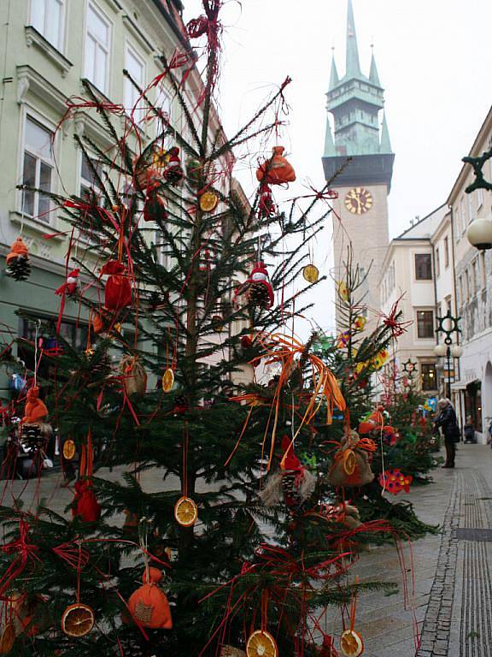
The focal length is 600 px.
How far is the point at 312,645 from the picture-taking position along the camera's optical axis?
2.67 metres

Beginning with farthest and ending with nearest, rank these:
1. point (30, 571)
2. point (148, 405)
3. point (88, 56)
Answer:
1. point (88, 56)
2. point (148, 405)
3. point (30, 571)

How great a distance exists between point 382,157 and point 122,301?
71.6m

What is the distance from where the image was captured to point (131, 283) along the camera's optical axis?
109 inches

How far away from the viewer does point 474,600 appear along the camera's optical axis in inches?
169

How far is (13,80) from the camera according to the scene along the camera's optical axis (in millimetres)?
11859

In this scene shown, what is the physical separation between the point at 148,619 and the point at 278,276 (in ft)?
5.72

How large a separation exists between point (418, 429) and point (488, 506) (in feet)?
5.53

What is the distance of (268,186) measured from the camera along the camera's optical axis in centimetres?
291

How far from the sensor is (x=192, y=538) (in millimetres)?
2793

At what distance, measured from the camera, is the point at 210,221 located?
2984 millimetres

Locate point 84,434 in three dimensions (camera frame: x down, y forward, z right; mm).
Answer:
(448, 2529, -687)

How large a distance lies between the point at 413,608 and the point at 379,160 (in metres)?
69.6

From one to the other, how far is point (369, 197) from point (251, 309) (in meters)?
65.5

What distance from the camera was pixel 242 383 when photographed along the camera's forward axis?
2.88 meters

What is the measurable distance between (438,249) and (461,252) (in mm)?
9417

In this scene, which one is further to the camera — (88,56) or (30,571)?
(88,56)

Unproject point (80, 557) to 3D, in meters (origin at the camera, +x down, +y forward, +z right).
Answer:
(0.88, 2.30, -0.64)

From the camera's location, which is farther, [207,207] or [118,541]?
[207,207]

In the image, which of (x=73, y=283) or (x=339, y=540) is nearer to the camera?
(x=339, y=540)

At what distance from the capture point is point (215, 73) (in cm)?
305

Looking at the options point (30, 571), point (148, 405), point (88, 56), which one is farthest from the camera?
point (88, 56)

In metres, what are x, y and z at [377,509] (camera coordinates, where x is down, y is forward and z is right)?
(2.08, 6.86, 1.51)
